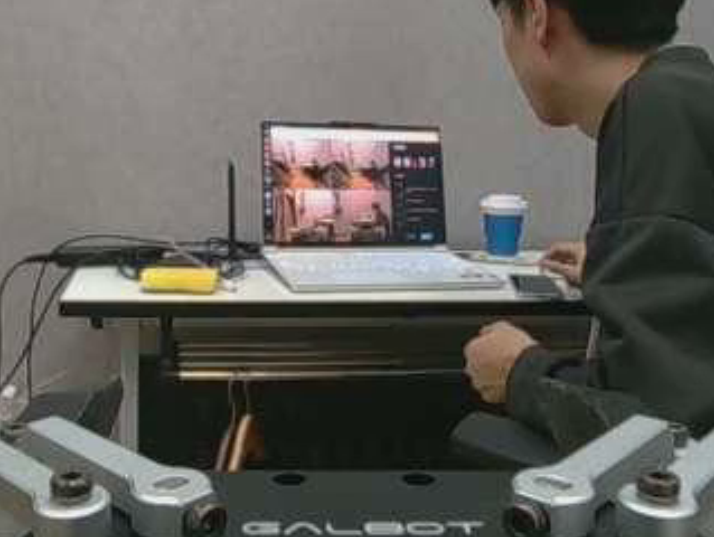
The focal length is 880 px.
The distance from the camera to the point at (220,354) is 1.34 m.
As the crow flies, the point at (583,19) to the point at (421,159) is 0.76 m.
Of the point at (583,19) and the point at (74,21), the one sitting further away is the point at (74,21).
The segment joining the point at (220,354) and the point at (318,408) has a length of 0.19 m.
The z-distance from the camera to the point at (32,54) is 1.64 m.
The camera is separated from the point at (318,408) by 1.42 m.
The point at (421,159) is at a depth of 1.66 m.
The depth of the point at (233,251) is 1.53 m.
